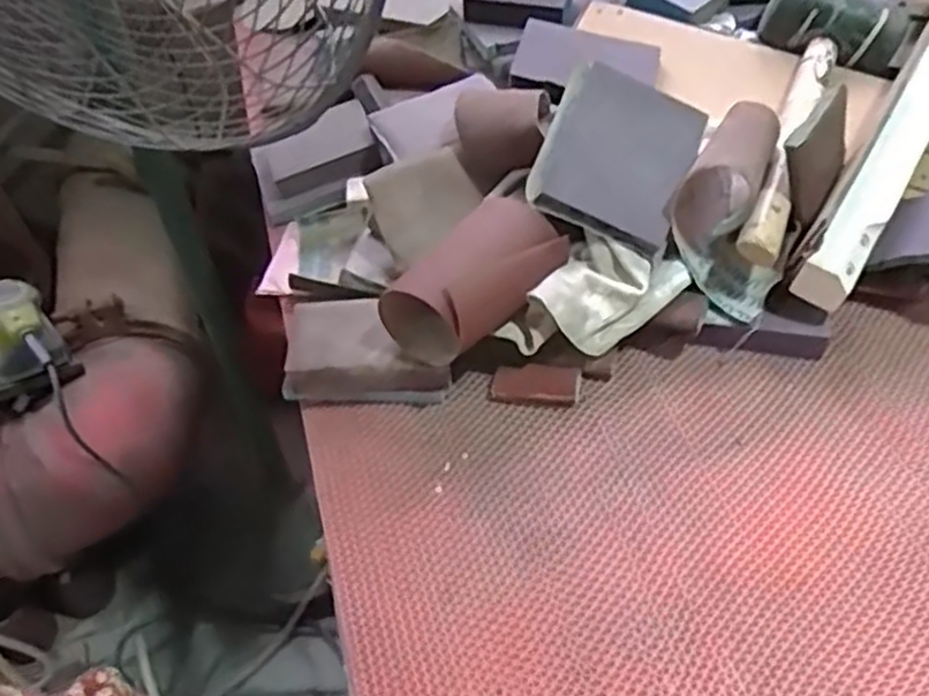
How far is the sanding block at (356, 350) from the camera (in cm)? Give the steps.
Endpoints: (285, 365), (450, 368)
Actual size ≈ 12.4 cm
Size in pixels = √((450 - 285)² + (368 - 365)²) = 165 px
Focal length ≈ 800 px
Distance from the camera = focal length × actual size / size in pixels = 800 × 12.4 / 165 = 60.1 cm
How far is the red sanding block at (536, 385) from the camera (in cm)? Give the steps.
Endpoints: (491, 382), (580, 387)
Actual size ≈ 6.6 cm
Size in pixels = √((580 - 491)² + (387 - 382)²) = 89 px
Distance from the camera = focal length × actual size / size in pixels = 800 × 6.6 / 89 = 59.3 cm
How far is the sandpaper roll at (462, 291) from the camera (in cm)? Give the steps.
Endpoints: (399, 347), (544, 216)
Actual size ≈ 13.6 cm
Size in pixels = √((544 - 399)² + (347 - 216)²) = 195 px
Distance from the camera = focal length × actual size / size in pixels = 800 × 13.6 / 195 = 55.8 cm
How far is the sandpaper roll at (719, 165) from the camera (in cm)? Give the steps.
Endpoints: (769, 107), (689, 245)
Actual size ≈ 11.9 cm
Size in pixels = √((769 - 689)² + (245 - 107)²) = 160 px
Distance from the camera = focal length × actual size / size in pixels = 800 × 11.9 / 160 = 59.5 cm
